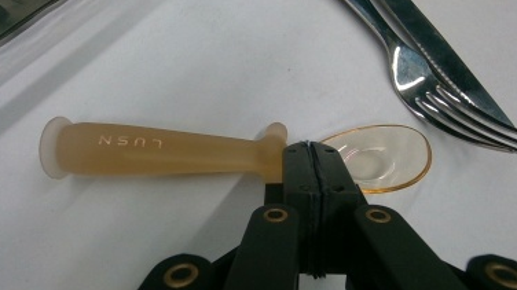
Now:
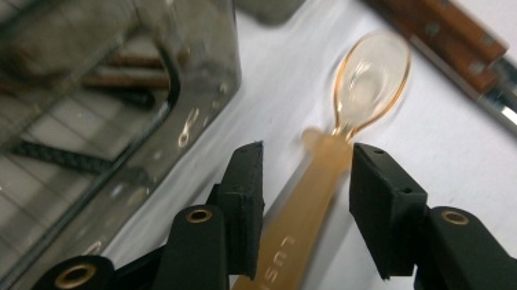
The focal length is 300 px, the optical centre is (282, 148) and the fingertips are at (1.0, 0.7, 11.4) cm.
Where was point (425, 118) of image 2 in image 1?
[285, 5]
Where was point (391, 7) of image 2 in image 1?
out of view
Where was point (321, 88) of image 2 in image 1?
out of view
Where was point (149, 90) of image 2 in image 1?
out of view
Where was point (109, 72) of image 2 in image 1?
out of view
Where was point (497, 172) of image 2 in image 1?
[338, 53]
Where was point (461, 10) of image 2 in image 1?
out of view
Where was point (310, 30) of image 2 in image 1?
out of view
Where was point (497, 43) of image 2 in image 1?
out of view
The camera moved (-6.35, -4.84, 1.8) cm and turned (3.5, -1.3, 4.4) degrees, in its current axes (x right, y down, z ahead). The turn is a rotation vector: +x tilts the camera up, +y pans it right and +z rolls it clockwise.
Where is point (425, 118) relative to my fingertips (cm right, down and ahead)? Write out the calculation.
Match in image 1: (285, 5)
Lens distortion: small
Without the rotation = (285, 5) rotated by (-3.5, 1.3, -4.4) degrees = (282, 27)
Shift in x = 282 - 425 = -143 px
Pixels from centre = 282 - 282 = 0 px
Depth = (focal length · move right - pixels from centre · move ahead) / shift = (300 · (-6.35) - 0 · 1.8) / (-143) = (-1905 - 0) / (-143) = -1905 / (-143) = 13.3 cm
Right of the camera = (x - centre x) · depth / focal length = (425 - 282) · 13.3 / 300 = 6.3 cm
Down from the camera = (y - centre y) · depth / focal length = (118 - 148) · 13.3 / 300 = -1.3 cm
Offset = (right, down, depth) - fingertips = (6.3, -1.3, 13.3) - (1.0, 0.7, 11.4) = (5.3, -2.0, 1.9) cm
If I closed now, would that point be between the fingertips? no
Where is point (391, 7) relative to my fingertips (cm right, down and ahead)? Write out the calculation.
Match in image 1: out of view, so can't triangulate
Depth ≈ 14.4 cm
Right of the camera = (x - centre x) · depth / focal length = (391 - 282) · 14.4 / 300 = 5.2 cm
Down from the camera = (y - centre y) · depth / focal length = (7 - 148) · 14.4 / 300 = -6.8 cm
Offset = (right, down, depth) - fingertips = (5.2, -6.8, 14.4) - (1.0, 0.7, 11.4) = (4.2, -7.5, 3.0) cm
If I closed now, would that point be between the fingertips? no
